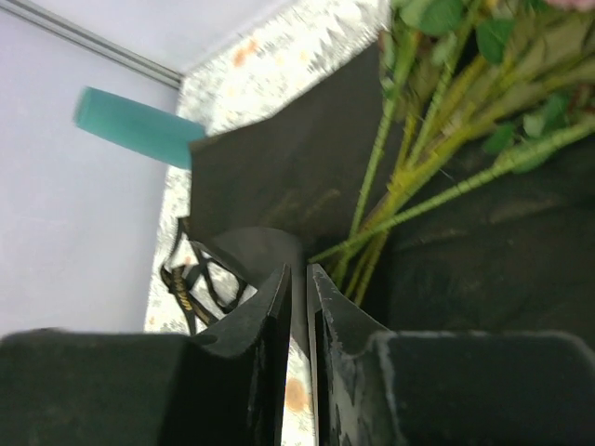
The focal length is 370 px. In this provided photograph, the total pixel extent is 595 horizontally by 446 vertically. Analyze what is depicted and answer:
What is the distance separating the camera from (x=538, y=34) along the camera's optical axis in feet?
0.837

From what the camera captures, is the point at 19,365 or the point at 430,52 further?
the point at 430,52

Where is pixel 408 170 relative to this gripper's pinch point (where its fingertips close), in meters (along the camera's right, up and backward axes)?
(0.105, 0.074, -0.201)

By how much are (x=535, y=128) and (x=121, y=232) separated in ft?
2.660

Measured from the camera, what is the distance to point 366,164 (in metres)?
0.427

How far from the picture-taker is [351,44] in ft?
1.584

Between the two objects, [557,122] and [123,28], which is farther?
[123,28]

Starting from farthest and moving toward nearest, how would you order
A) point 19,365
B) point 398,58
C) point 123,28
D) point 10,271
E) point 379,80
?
point 123,28, point 10,271, point 379,80, point 398,58, point 19,365

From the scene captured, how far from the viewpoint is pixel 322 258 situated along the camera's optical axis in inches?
17.56

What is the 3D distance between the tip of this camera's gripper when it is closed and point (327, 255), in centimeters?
29.2

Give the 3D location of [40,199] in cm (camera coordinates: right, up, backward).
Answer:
(-52.1, 5.5, -71.9)

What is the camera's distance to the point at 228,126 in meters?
0.675

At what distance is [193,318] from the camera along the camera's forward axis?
639mm

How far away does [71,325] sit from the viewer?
2.465 ft

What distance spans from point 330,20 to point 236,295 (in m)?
0.429

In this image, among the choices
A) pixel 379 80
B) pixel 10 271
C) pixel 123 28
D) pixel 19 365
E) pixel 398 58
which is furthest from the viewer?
pixel 123 28

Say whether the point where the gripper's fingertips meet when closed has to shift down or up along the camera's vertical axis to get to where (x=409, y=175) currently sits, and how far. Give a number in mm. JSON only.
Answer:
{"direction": "up", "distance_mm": 69}

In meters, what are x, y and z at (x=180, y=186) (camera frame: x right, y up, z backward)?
(-0.255, 0.086, -0.770)

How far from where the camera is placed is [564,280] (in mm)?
274

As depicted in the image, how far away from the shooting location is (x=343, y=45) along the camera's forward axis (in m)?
0.493

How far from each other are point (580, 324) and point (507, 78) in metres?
0.193

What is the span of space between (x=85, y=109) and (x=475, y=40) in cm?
57.1

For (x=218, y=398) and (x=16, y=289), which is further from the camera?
(x=16, y=289)

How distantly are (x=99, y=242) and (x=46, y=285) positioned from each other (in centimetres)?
12.9

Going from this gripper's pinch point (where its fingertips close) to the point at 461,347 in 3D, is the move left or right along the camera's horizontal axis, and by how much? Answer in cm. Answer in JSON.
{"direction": "right", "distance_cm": 1.6}

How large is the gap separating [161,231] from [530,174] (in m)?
0.707

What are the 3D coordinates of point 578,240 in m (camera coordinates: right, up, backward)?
(0.210, -0.010, -0.272)
